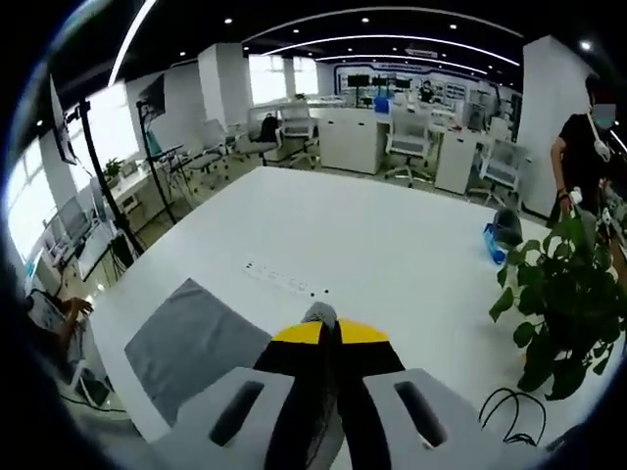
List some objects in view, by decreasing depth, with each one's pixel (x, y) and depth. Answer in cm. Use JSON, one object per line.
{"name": "computer monitor", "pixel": [358, 80], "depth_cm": 438.3}
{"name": "blue plastic object", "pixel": [381, 103], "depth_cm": 265.5}
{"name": "white office chair", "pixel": [297, 120], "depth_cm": 251.3}
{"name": "white cabinet", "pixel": [351, 139], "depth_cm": 241.9}
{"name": "white office chair", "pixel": [408, 136], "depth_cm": 206.7}
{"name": "white cabinet", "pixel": [458, 149], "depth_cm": 186.8}
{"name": "white power strip", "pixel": [261, 271], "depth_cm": 52.2}
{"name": "blue plastic object", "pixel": [498, 255], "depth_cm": 45.6}
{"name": "gray cloth", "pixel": [193, 339], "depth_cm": 35.8}

